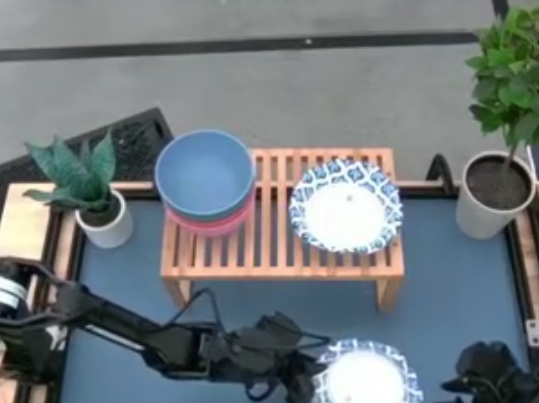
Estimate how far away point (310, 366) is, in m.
0.91
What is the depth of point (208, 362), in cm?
80.4
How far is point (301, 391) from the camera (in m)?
0.83
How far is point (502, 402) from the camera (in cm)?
76.7
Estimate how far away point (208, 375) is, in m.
0.80
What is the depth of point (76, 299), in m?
0.69
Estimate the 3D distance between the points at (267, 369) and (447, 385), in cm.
27.9
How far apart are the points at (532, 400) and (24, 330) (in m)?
0.62
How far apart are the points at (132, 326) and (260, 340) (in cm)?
17.1
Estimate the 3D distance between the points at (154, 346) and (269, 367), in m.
0.18
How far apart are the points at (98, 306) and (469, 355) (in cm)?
48.7
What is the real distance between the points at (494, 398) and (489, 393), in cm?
1.5
